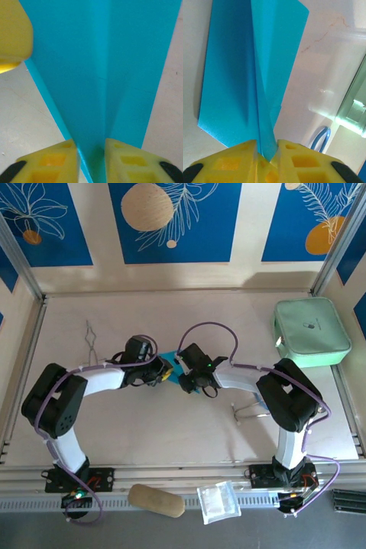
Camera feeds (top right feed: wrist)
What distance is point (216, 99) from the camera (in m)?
0.10

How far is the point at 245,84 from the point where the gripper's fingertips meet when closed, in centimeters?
4.8

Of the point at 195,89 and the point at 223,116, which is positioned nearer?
the point at 195,89

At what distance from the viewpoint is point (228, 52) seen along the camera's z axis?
0.305 feet

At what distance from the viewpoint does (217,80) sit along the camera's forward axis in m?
0.09

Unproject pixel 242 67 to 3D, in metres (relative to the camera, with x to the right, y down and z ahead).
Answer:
(-0.023, -0.017, 0.105)

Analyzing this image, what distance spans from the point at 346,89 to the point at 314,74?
0.855 ft

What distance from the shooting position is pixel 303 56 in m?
0.17

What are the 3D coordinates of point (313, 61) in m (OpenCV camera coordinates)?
(0.050, -0.038, 0.198)

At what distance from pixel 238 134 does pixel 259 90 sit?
0.04 meters

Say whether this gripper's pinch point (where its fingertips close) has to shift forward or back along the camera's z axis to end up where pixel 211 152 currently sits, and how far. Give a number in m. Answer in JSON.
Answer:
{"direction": "forward", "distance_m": 0.024}

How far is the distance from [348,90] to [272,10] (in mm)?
411

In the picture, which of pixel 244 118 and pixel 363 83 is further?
pixel 363 83

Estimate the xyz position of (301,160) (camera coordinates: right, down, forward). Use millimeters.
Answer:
(13, 33, 72)

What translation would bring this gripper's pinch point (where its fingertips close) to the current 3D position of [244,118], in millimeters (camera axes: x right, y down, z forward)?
(-20, -12, 30)

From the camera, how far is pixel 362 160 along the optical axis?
595mm

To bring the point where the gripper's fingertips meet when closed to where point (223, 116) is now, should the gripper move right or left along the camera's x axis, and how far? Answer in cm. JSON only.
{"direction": "left", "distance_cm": 3.3}

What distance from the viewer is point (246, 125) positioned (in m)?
0.13

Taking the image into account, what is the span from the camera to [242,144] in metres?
0.08

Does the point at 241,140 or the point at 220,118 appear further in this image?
the point at 241,140

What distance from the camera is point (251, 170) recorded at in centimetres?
6.4

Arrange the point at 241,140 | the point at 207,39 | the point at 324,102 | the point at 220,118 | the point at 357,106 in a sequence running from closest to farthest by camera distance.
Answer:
1. the point at 207,39
2. the point at 220,118
3. the point at 241,140
4. the point at 324,102
5. the point at 357,106

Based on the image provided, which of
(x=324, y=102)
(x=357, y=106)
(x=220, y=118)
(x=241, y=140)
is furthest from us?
(x=357, y=106)

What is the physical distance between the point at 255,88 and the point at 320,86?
0.17 meters

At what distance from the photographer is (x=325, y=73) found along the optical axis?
0.825 ft

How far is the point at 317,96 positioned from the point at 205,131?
0.20m
